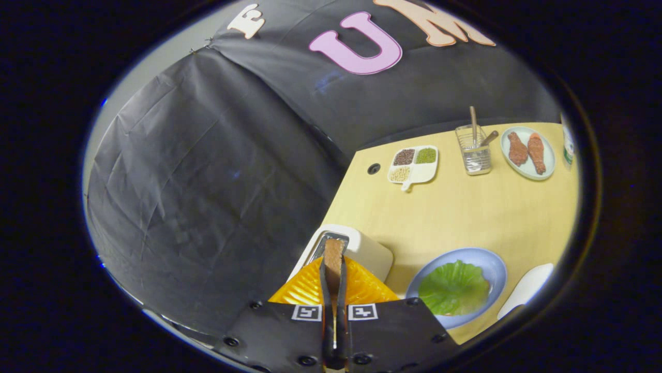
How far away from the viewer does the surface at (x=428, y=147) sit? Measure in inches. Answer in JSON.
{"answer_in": 19.0}
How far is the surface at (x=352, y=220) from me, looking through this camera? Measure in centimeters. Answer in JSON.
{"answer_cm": 51.8}
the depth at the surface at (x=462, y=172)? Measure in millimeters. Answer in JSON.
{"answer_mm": 357}
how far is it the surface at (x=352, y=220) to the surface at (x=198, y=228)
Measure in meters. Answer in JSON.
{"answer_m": 0.603}
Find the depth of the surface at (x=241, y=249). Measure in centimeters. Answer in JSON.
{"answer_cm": 60.9}
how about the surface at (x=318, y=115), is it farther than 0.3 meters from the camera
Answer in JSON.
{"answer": true}
